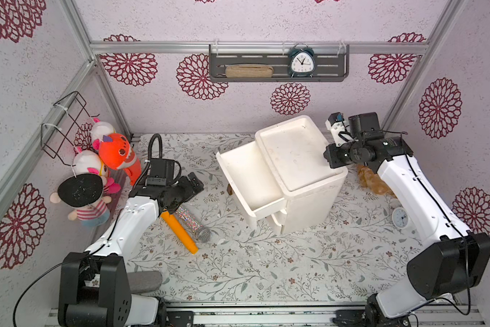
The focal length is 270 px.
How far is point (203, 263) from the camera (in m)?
0.872
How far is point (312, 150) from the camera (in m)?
0.854
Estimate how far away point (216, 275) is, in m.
0.845
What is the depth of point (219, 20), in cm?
89.6
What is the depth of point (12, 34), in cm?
65.0
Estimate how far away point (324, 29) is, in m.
0.916
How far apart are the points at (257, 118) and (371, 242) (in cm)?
67.5
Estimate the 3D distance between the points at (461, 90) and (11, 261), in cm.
134.1
